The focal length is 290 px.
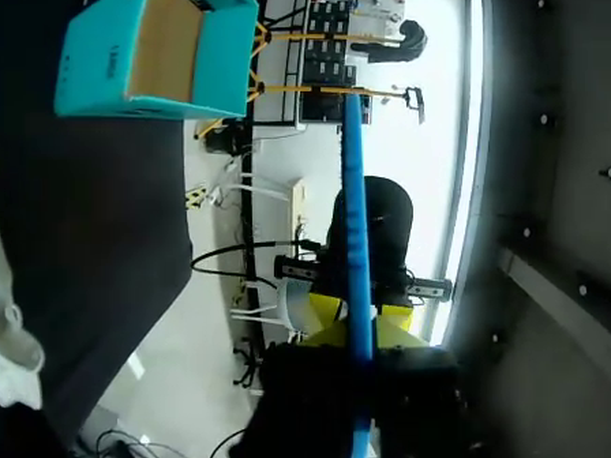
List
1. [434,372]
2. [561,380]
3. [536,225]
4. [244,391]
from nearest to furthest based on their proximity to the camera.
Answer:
[434,372] < [561,380] < [536,225] < [244,391]

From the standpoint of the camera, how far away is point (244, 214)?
11.164ft

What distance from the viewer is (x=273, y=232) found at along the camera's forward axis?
344.1cm

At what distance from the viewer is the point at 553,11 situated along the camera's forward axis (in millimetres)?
1574

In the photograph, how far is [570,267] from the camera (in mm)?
1953

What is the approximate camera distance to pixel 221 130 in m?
2.293

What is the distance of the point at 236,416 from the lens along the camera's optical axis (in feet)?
9.364

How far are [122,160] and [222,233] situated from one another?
2501mm

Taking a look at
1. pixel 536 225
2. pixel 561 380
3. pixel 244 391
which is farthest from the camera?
pixel 244 391

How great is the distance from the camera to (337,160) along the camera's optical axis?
3.027 m

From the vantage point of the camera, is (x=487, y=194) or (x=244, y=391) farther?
(x=244, y=391)

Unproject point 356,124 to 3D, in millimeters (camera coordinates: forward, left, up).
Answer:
(99, -18, 38)

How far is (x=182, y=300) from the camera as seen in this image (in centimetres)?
200.1

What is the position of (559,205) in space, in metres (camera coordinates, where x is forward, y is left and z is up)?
(2.128, -2.632, 0.225)

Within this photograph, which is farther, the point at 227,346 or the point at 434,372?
the point at 227,346

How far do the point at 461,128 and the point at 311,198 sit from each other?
6.313 ft

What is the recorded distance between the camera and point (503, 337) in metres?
2.975

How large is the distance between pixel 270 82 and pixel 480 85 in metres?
2.274

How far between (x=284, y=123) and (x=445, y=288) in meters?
2.797

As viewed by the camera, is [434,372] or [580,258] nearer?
[434,372]

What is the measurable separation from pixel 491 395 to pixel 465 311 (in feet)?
5.002

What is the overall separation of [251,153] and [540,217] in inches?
133.97

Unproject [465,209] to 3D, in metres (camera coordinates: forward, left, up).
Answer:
(2.760, -1.723, 0.207)
